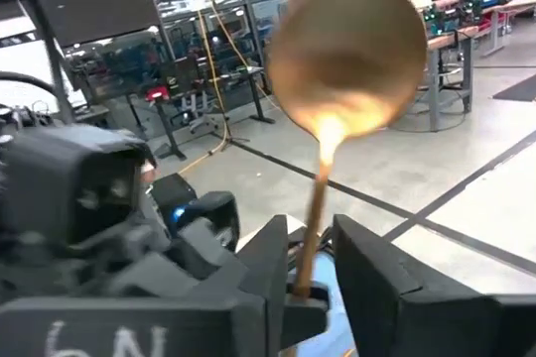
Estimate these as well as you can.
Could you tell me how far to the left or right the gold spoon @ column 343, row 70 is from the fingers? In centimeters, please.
1.6 right
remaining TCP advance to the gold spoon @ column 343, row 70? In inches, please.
2.5
